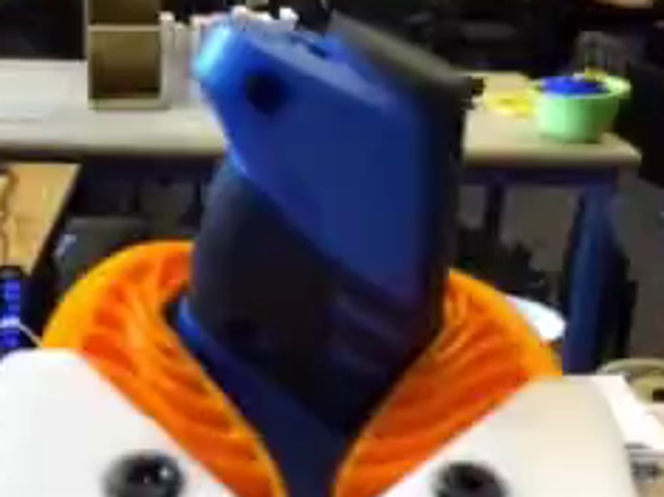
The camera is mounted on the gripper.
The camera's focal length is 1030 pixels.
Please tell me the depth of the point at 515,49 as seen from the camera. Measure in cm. It's roughly 447.4 cm from the lens.
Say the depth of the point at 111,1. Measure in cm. 190.0 cm.
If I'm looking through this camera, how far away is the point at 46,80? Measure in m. Around 2.028 m.
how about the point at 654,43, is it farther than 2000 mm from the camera yes
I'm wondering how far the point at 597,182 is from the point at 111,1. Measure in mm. Straight line: 935 mm.
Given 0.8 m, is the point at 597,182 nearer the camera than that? no
